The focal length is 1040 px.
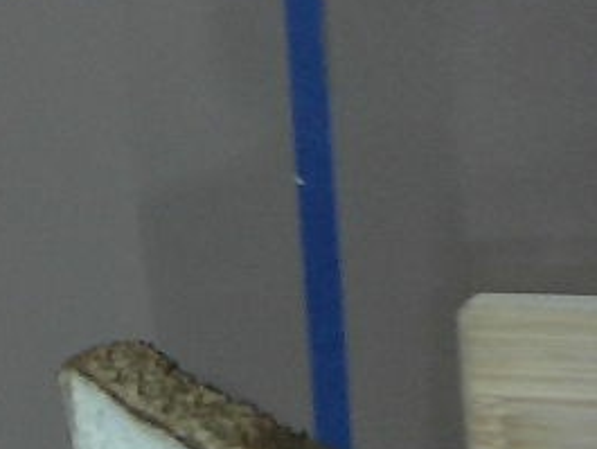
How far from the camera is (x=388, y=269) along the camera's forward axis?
25.3 cm

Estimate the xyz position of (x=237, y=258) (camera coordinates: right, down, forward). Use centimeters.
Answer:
(-1.6, 0.9, 26.8)

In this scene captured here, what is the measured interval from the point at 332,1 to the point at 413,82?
0.028 m

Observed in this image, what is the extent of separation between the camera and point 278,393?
27.1 cm

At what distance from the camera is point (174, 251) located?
0.901ft

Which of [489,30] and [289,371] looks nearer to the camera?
[489,30]

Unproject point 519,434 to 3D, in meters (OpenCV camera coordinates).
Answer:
(0.048, 0.046, 0.230)

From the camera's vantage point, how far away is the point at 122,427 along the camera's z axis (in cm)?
17.0

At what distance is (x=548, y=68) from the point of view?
23.0cm

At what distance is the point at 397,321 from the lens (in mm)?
255

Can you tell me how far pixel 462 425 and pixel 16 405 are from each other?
0.432 feet

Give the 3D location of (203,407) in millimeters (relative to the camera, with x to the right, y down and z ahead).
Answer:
(-15, 29, 169)

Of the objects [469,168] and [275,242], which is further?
[275,242]

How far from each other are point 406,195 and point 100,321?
9.6cm

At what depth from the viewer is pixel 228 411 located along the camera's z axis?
0.168m

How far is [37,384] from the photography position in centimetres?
30.0

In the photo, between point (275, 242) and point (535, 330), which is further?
point (275, 242)

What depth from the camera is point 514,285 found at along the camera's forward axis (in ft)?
0.796

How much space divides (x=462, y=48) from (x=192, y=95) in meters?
0.071
